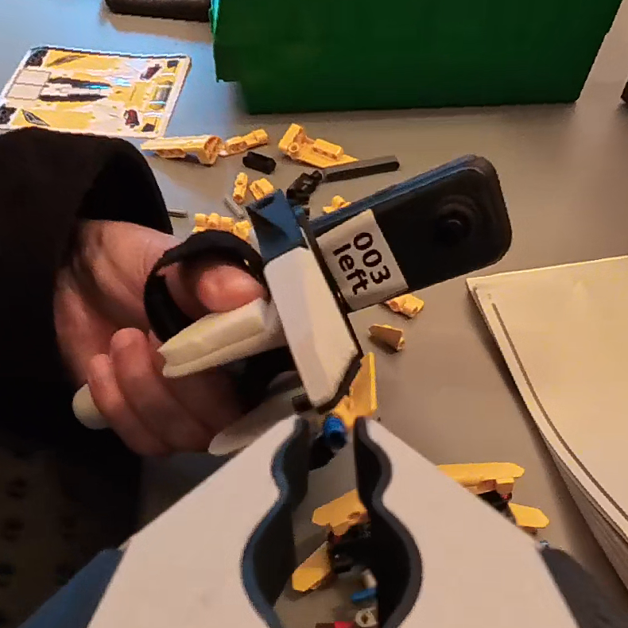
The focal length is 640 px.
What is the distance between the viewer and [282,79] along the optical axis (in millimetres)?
532

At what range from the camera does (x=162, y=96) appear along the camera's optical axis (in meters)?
0.570

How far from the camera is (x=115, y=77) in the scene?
591 millimetres

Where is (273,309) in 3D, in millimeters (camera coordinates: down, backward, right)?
(1, -197, -12)

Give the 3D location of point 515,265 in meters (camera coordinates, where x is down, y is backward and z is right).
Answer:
(-0.025, -0.428, 0.130)

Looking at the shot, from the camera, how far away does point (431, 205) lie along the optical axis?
11.50 inches

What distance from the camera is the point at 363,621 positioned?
0.233 m

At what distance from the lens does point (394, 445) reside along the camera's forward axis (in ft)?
0.391

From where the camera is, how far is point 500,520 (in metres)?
0.095

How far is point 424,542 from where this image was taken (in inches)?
3.55

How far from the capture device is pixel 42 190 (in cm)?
27.6

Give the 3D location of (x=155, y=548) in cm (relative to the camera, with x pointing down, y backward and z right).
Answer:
(3.5, -9.1, -2.4)
